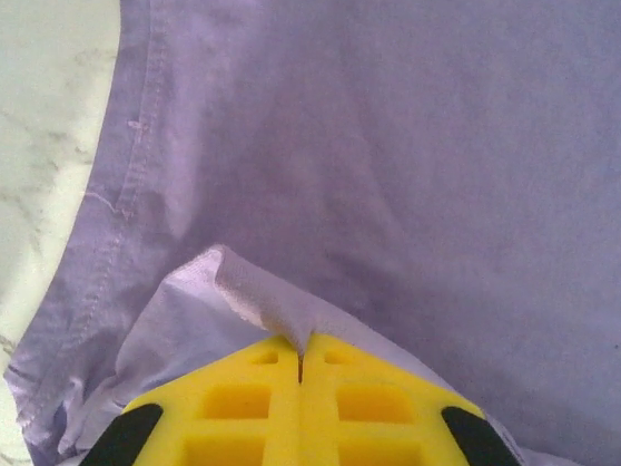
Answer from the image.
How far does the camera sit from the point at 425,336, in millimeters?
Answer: The point at 425,336 appears at a camera distance of 207 millimeters.
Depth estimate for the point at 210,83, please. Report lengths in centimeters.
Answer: In this image, the depth of the point at 210,83 is roughly 17.1 centimeters.
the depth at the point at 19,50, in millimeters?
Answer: The range from the camera to the point at 19,50 is 158 millimeters.
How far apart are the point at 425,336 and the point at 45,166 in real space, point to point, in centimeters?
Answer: The distance from the point at 425,336 to the point at 45,166 is 18.0 centimeters.
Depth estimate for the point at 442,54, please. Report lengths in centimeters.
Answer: Looking through the camera, the point at 442,54 is about 18.2 centimeters away.
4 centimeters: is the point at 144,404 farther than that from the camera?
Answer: yes
